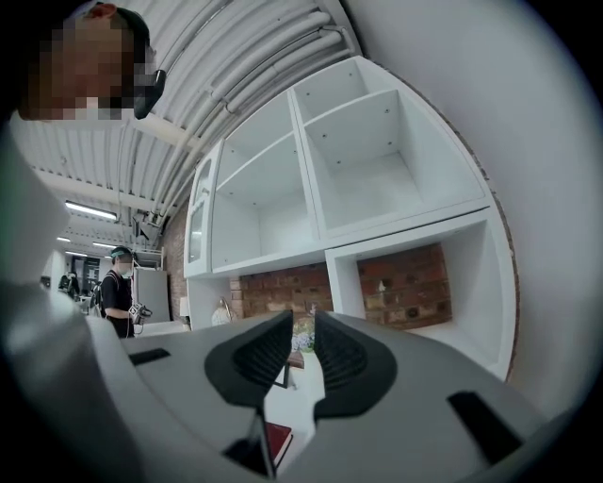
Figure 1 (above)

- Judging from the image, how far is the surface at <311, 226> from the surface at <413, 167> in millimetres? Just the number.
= 386
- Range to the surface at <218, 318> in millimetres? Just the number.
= 560
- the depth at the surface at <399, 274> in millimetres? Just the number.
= 421
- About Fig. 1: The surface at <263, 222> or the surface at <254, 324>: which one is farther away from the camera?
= surface at <263, 222>
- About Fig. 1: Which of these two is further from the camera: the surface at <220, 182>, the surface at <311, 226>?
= surface at <220, 182>
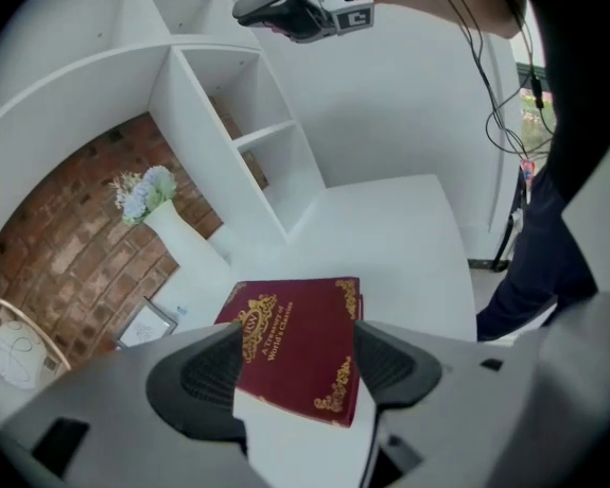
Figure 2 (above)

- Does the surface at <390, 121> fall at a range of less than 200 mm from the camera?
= No.
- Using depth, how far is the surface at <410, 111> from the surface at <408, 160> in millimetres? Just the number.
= 220
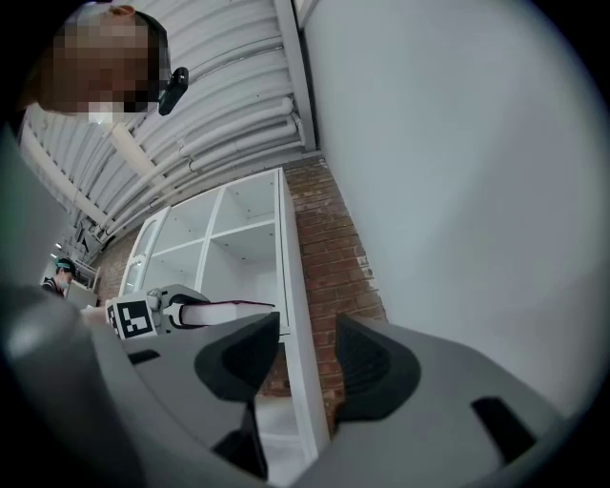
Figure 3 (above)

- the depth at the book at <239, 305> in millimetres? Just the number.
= 260
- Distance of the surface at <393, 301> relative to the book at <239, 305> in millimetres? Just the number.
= 493
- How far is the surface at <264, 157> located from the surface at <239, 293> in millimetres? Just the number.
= 1199
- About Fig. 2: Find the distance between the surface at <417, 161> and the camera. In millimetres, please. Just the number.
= 611
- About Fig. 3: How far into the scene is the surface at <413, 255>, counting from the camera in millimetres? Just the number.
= 323
